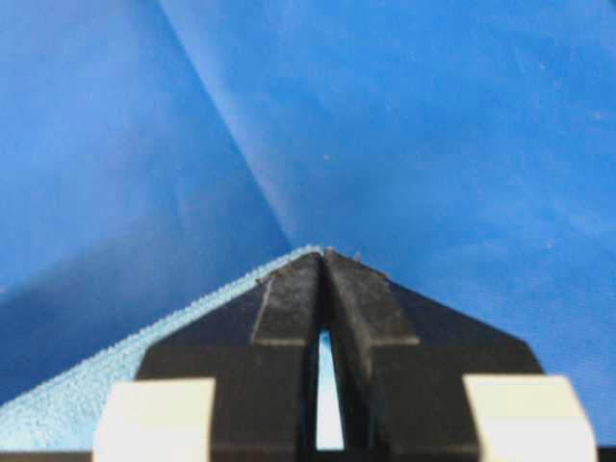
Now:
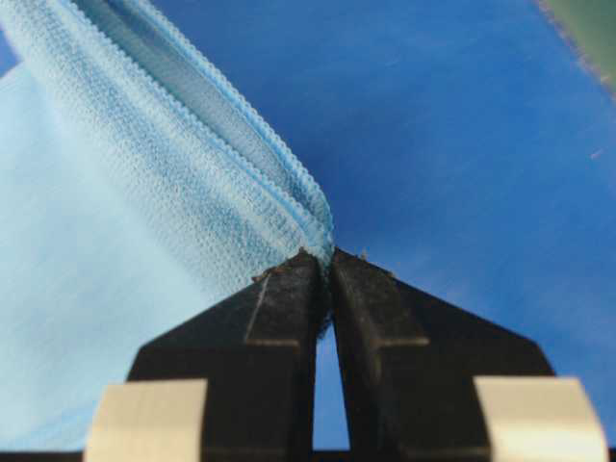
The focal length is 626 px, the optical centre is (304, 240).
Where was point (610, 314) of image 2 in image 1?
out of view
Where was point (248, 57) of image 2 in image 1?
hidden
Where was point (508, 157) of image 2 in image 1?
out of view
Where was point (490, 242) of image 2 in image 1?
out of view
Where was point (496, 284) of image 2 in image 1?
out of view
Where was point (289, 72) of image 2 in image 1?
hidden
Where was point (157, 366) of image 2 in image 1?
on the gripper
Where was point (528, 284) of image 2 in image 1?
out of view
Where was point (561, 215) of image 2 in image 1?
out of view
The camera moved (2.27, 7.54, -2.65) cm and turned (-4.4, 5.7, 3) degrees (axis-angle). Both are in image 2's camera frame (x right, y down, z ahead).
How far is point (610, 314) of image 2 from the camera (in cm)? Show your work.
Match in image 1: out of view, so can't triangulate
Depth by eye ≈ 26.2 cm
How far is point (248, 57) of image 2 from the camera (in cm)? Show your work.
Match in image 1: hidden, so can't triangulate
Depth by eye ≈ 26.2 cm
